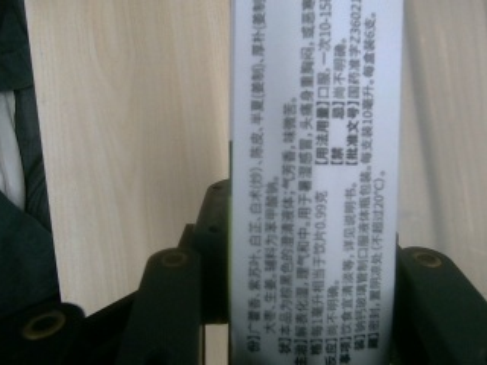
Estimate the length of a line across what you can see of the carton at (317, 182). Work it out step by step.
True size: about 3.2 cm
Opposite edges: (232, 181), (398, 183)
Size in pixels = sqrt((398 - 232)^2 + (183 - 181)^2) = 166 px
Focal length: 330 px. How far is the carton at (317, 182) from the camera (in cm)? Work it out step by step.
Distance = focal length * true size / size in pixels = 330 * 3.2 / 166 = 6.4 cm
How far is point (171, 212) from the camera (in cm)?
26.1
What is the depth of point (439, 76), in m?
0.275
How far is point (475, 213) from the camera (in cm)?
28.0
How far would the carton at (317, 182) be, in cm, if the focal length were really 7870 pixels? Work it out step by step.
Distance = focal length * true size / size in pixels = 7870 * 3.2 / 166 = 151.7 cm
